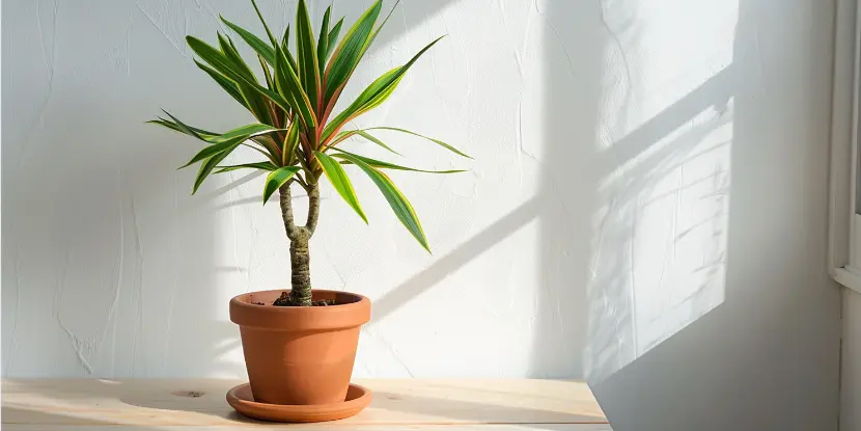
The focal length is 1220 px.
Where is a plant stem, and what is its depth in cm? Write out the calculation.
Location: (300, 243)
Opposite edges: (300, 304), (302, 185)
Apparent size = sqrt((302 - 300)**2 + (304 - 185)**2) = 119 px
Physical size ~ 13.2 cm
Distance = focal length * physical size / apparent size = 1220 * 13.2 / 119 = 135.3 cm
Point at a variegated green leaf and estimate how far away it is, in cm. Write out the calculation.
Location: (386, 164)
Opposite edges: (332, 155), (465, 171)
Apparent size = sqrt((465 - 332)**2 + (171 - 155)**2) = 134 px
Physical size ~ 14.5 cm
Distance = focal length * physical size / apparent size = 1220 * 14.5 / 134 = 132.0 cm
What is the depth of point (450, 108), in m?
1.53
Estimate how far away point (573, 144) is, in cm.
153.0
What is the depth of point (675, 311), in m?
1.54
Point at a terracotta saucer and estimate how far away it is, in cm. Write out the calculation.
Location: (298, 411)
Opposite edges: (227, 403), (366, 406)
Apparent size = sqrt((366 - 227)**2 + (406 - 403)**2) = 139 px
Physical size ~ 15.1 cm
Distance = focal length * physical size / apparent size = 1220 * 15.1 / 139 = 132.5 cm
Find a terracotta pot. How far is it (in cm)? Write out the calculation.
Location: (300, 346)
Opposite edges: (242, 347), (358, 344)
Apparent size = sqrt((358 - 242)**2 + (347 - 344)**2) = 116 px
Physical size ~ 12.7 cm
Distance = focal length * physical size / apparent size = 1220 * 12.7 / 116 = 133.6 cm
